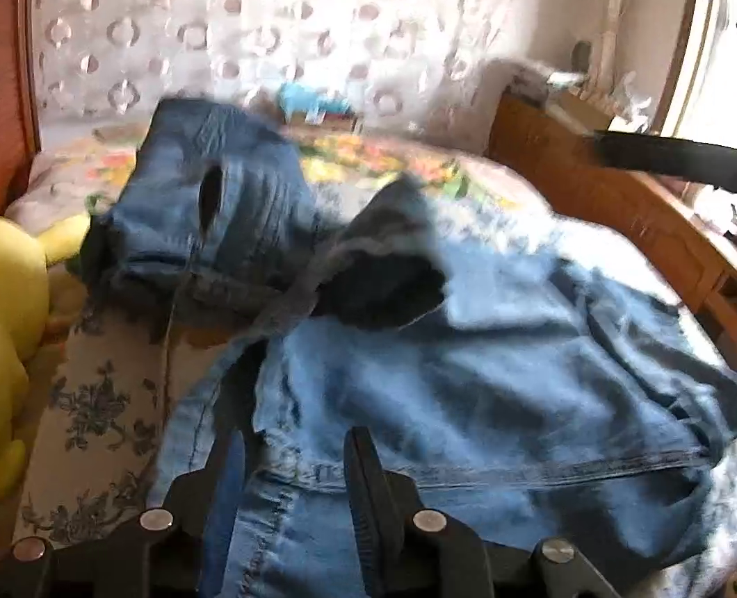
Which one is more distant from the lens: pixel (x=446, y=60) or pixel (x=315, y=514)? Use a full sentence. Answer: Ranking pixel (x=446, y=60) and pixel (x=315, y=514) by depth, the farther comes out as pixel (x=446, y=60).
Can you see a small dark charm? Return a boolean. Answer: False
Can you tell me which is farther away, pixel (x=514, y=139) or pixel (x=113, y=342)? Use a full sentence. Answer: Of the two, pixel (x=514, y=139) and pixel (x=113, y=342), the farther is pixel (x=514, y=139).
